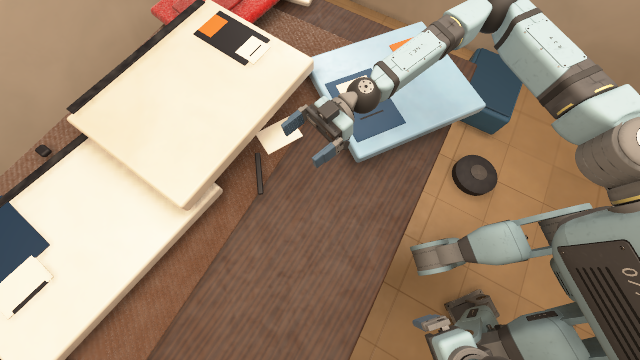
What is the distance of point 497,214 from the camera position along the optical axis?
5.212 ft

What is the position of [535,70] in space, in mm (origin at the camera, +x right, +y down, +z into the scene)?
(462, -235, 559)

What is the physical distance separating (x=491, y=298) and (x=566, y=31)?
171.4cm

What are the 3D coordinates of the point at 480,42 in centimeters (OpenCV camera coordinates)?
(120.0, -102.8, 195.1)

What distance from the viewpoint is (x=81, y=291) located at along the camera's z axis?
0.642 m

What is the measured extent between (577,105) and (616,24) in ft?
5.730

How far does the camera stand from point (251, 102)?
0.776 meters

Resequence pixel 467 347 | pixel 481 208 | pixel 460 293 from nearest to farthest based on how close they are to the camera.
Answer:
pixel 467 347 → pixel 460 293 → pixel 481 208

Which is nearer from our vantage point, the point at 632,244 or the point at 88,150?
the point at 632,244

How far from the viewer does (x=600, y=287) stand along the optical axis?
52.2 cm

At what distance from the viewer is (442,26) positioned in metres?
0.581

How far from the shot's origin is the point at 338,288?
0.713 meters

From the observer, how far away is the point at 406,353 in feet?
4.339

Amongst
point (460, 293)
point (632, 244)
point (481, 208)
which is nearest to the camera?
point (632, 244)

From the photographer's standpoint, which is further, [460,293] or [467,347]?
[460,293]

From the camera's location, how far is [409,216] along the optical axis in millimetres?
788

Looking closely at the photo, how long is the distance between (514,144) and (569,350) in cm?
137.2

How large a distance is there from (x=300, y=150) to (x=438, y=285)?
1148mm

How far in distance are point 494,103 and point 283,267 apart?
1.659 metres

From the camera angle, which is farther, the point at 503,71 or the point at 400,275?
the point at 503,71

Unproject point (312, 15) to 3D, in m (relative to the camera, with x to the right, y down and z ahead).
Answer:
(-0.031, -0.670, 1.063)

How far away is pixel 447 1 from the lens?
1.834 meters

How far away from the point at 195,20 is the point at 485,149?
5.845 feet
